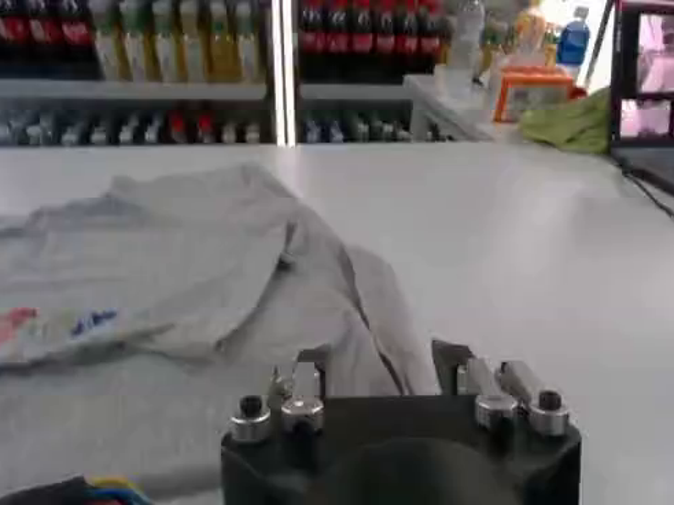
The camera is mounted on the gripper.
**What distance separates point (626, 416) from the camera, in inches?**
~10.5 inches

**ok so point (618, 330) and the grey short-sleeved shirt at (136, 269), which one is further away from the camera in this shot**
The grey short-sleeved shirt at (136, 269)

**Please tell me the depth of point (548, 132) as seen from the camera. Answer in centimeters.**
~74.1 centimeters

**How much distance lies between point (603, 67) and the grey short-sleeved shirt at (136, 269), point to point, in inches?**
~60.1 inches

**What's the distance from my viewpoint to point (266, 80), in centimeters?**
~130.2 centimeters

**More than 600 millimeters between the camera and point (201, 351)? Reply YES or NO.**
NO

